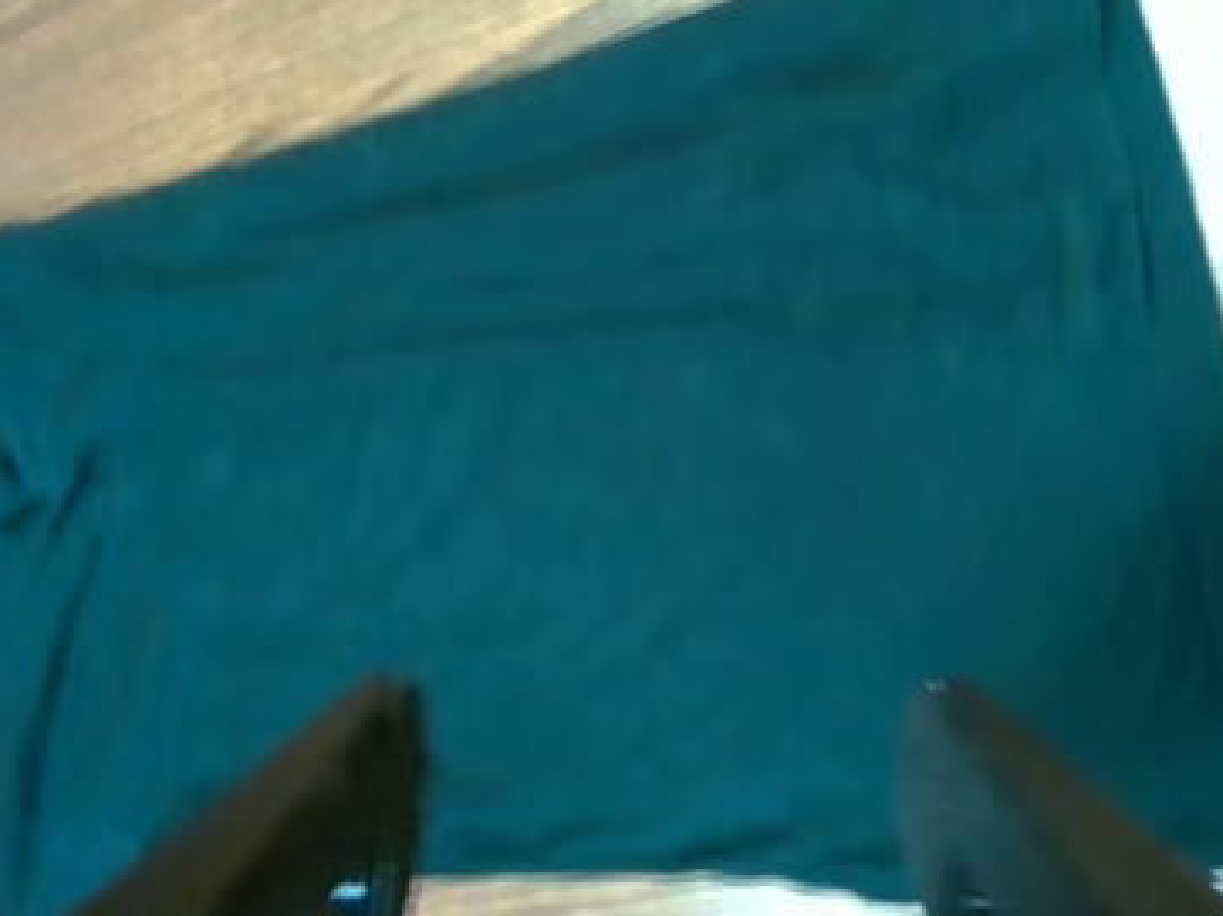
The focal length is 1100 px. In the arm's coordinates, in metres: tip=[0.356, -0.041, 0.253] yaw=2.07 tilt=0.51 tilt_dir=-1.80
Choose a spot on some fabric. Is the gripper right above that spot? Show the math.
Fabric: at (650, 400)
Going straight down, the gripper lands at: (992, 368)
Error right in the image ≈ -0.116 m
Error up in the image ≈ -0.018 m
Image right, in the arm's axes = (cos(yaw), sin(yaw)) = (cos(2.07), sin(2.07)) = (-0.479, 0.878)
Image up, in the arm's axes = (-sin(yaw), cos(yaw)) = (-0.878, -0.479)
Move = error right × image right + error up × image up = -0.116 × (-0.479, 0.878) + (-0.018) × (-0.878, -0.479) = (0.071, -0.093) m
Target = tip + move = (0.356, -0.041) + (0.071, -0.093) = (0.427, -0.134) m
Length of the move = √(0.071² + (-0.093)²) = 0.117 m
Lined up (within 0.02 m)? 0.117 ≥ 0.02, so no
